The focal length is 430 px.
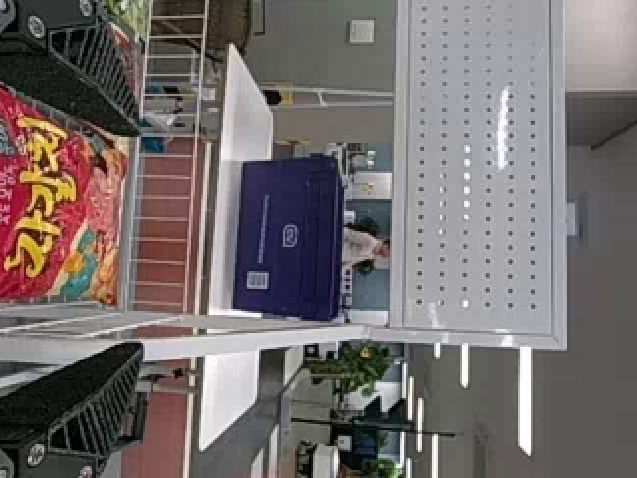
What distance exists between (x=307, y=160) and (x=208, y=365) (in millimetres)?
697

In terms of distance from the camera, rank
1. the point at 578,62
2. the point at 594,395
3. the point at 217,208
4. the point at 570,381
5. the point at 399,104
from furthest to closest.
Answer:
the point at 570,381, the point at 594,395, the point at 578,62, the point at 217,208, the point at 399,104

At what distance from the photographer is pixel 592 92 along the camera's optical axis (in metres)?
2.116

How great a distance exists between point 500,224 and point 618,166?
262.4 cm

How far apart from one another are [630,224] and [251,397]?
2.236m

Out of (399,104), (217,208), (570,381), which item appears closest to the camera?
(399,104)

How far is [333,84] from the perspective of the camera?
7.488ft

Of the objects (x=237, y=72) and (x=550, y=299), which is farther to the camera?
(x=237, y=72)

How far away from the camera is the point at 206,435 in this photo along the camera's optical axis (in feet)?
3.902

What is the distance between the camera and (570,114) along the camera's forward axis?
93.27 inches

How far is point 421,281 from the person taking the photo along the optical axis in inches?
19.30

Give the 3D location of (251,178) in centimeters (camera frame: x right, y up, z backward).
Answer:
(-22.4, 20.3, -144.1)

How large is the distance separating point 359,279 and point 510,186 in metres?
12.982

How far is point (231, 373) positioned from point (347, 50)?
1747 mm

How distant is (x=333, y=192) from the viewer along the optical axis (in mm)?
1376

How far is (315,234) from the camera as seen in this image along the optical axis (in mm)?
1371

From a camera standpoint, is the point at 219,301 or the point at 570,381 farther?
the point at 570,381

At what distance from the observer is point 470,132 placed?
49.9cm

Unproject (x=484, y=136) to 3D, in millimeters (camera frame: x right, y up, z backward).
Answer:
(190, 118, -497)

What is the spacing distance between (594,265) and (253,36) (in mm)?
2498

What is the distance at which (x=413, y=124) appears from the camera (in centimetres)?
50.8

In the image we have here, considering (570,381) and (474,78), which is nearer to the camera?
(474,78)

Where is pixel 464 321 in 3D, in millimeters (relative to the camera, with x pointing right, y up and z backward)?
(161, -91, -480)
